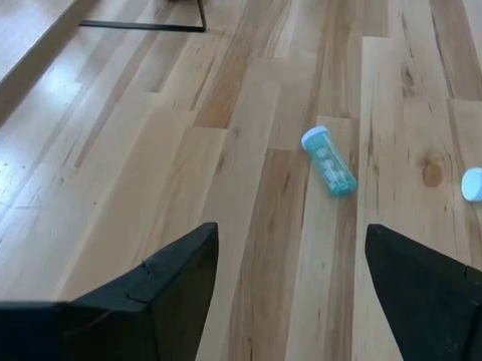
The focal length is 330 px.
Operator: If you widened the canvas to add room next to the smooth teal cylinder at (328, 161) on the side away from the white cap at (475, 176), which edge would you extend, right or left?
Robot: Left
Operator: Gust hitting the white cap at (475, 176) on its outward-facing side: would it move right or left in the photo?
Robot: Left
